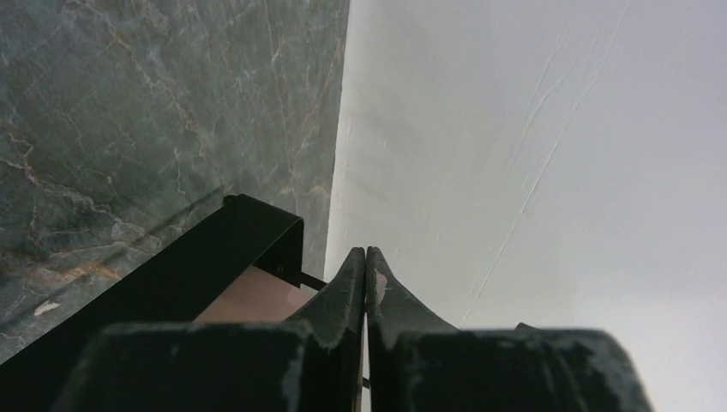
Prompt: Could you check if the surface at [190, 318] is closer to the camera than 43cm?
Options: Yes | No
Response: Yes

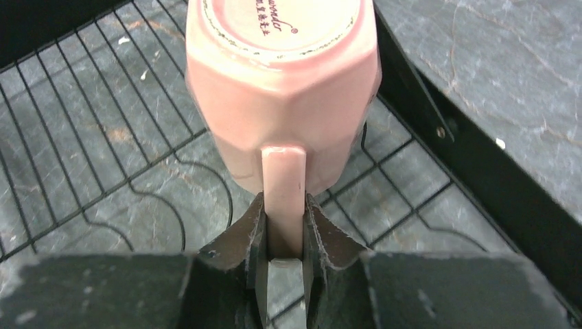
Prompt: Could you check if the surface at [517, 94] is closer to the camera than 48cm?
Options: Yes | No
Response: Yes

